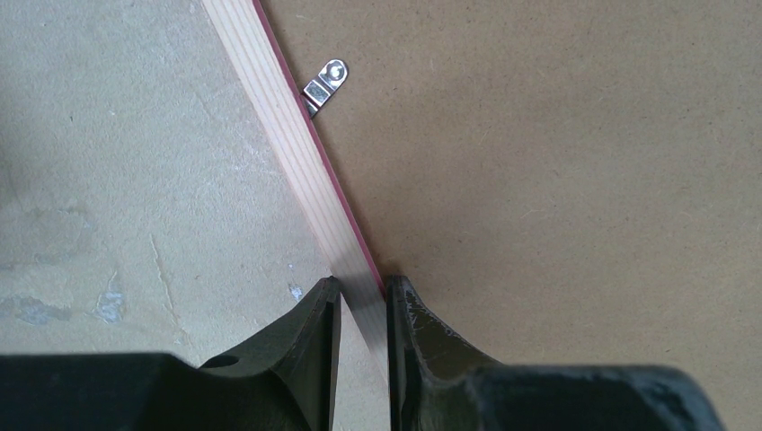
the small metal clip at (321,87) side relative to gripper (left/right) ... Left.
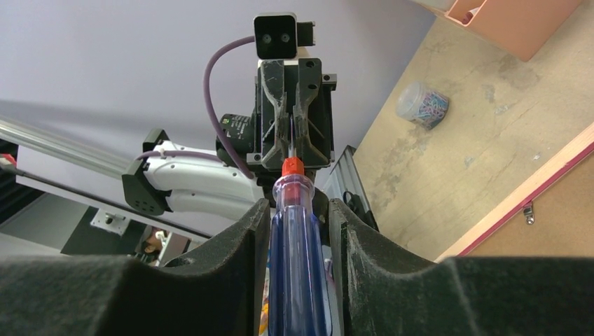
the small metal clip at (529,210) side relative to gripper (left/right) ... Right.
